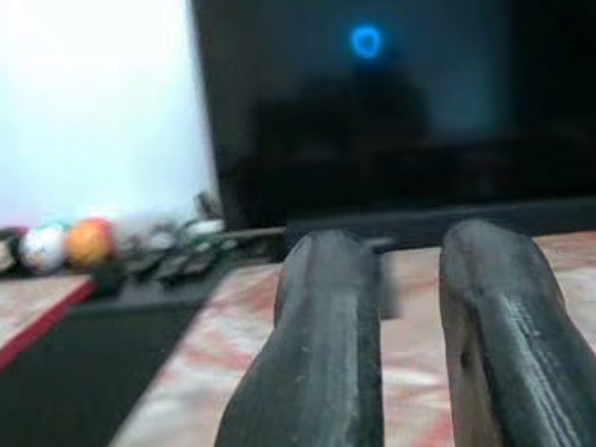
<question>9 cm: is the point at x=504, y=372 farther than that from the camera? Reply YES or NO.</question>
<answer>NO</answer>
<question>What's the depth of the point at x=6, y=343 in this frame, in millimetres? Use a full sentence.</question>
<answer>Along the camera's viewing axis, the point at x=6, y=343 is 744 mm out.</answer>
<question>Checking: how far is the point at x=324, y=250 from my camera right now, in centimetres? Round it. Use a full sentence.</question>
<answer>Looking through the camera, the point at x=324, y=250 is about 10 cm away.</answer>
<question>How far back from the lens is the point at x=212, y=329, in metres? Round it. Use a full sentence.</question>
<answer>Relative to the camera, the point at x=212, y=329 sits at a depth of 0.68 m.</answer>
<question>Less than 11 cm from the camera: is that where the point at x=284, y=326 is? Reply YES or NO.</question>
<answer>YES</answer>
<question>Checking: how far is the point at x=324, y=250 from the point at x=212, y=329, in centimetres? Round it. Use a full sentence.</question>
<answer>A straight line from the point at x=324, y=250 to the point at x=212, y=329 would be 60 cm long.</answer>
